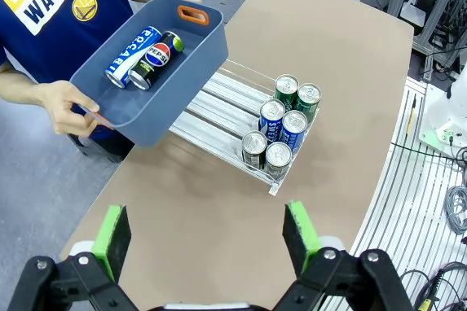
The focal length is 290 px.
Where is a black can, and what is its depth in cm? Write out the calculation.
Position in the image: (161, 54)
Edge pixels: (134, 84), (177, 36)
Apparent size = sqrt((177 - 134)^2 + (84 - 36)^2) = 64 px
Real size: about 13.1 cm
Depth = focal length * real size / apparent size = 290 * 13.1 / 64 = 59.4 cm
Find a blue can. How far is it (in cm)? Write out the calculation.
Position in the image: (116, 72)
Edge pixels: (112, 82), (155, 28)
Apparent size = sqrt((155 - 112)^2 + (82 - 28)^2) = 69 px
Real size: about 14.4 cm
Depth = focal length * real size / apparent size = 290 * 14.4 / 69 = 60.5 cm
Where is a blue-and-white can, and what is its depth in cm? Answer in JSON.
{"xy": [293, 121], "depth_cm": 57.6}
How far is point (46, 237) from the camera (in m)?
1.54
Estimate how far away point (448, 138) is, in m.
0.73
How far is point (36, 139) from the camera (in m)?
1.90
